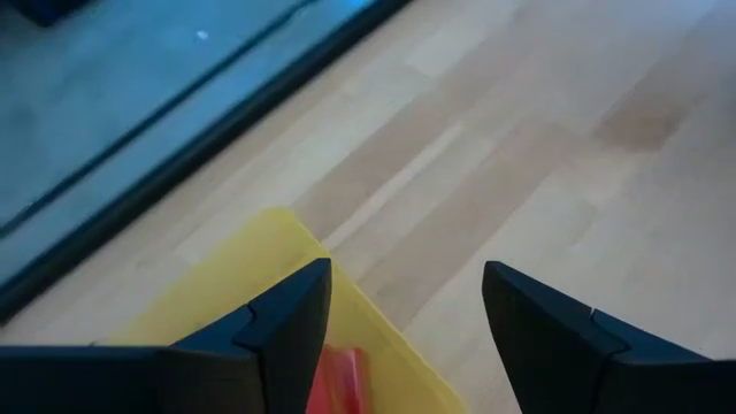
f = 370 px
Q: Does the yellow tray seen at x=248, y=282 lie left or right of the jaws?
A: left
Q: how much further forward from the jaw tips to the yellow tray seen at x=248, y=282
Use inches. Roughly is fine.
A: 6 inches
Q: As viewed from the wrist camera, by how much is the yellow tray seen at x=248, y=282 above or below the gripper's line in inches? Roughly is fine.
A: 4 inches down
